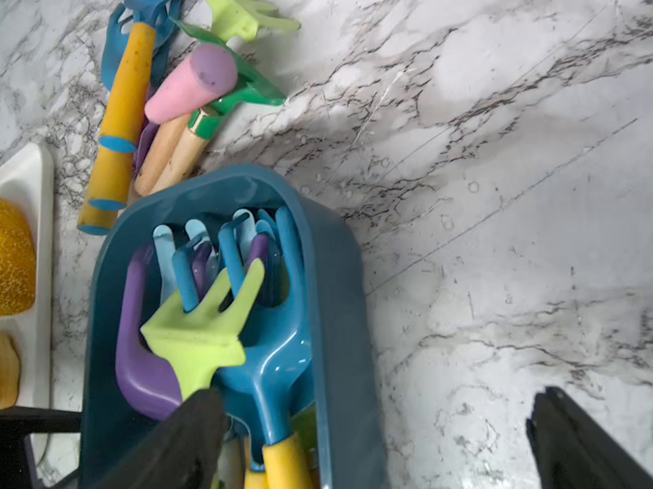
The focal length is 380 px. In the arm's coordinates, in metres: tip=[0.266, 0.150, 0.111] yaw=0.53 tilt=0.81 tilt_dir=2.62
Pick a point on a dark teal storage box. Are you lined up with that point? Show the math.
Dark teal storage box: pixel (249, 186)
Going straight down, the gripper lands at: (477, 355)
Gap right in the image ≈ -0.096 m
Gap up in the image ≈ 0.076 m
Image right, in the arm's axes = (cos(yaw), sin(yaw)) = (cos(0.53), sin(0.53)) = (0.863, 0.506)
Image up, in the arm's axes = (-sin(yaw), cos(yaw)) = (-0.506, 0.863)
Move = gap right × image right + gap up × image up = -0.096 × (0.863, 0.506) + 0.076 × (-0.506, 0.863) = (-0.121, 0.017) m
Target = tip + move = (0.266, 0.150) + (-0.121, 0.017) = (0.145, 0.167) m
Distance to move = √((-0.121)² + 0.017²) = 0.122 m
Lined up (within 0.02 m)? 0.122 ≥ 0.02, so no
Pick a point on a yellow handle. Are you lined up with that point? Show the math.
Yellow handle: pixel (121, 127)
Going straight down, the gripper lands at: (477, 355)
Gap right in the image ≈ -0.254 m
Gap up in the image ≈ 0.141 m
Image right, in the arm's axes = (cos(yaw), sin(yaw)) = (cos(0.53), sin(0.53)) = (0.863, 0.506)
Image up, in the arm's axes = (-sin(yaw), cos(yaw)) = (-0.506, 0.863)
Move = gap right × image right + gap up × image up = -0.254 × (0.863, 0.506) + 0.141 × (-0.506, 0.863) = (-0.291, -0.007) m
Target = tip + move = (0.266, 0.150) + (-0.291, -0.007) = (-0.025, 0.143) m
Distance to move = √((-0.291)² + (-0.007)²) = 0.291 m
Lined up (within 0.02 m)? 0.291 ≥ 0.02, so no
